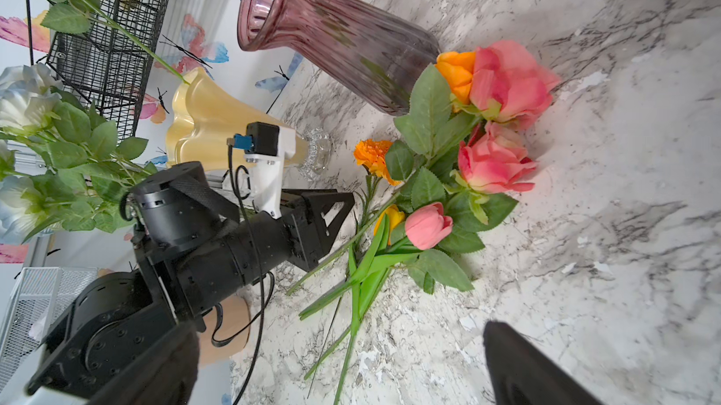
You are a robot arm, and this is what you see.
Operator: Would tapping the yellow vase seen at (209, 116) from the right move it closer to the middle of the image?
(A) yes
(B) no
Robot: (B) no
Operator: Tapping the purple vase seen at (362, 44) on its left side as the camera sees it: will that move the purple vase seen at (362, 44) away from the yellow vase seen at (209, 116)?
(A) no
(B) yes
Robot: (B) yes
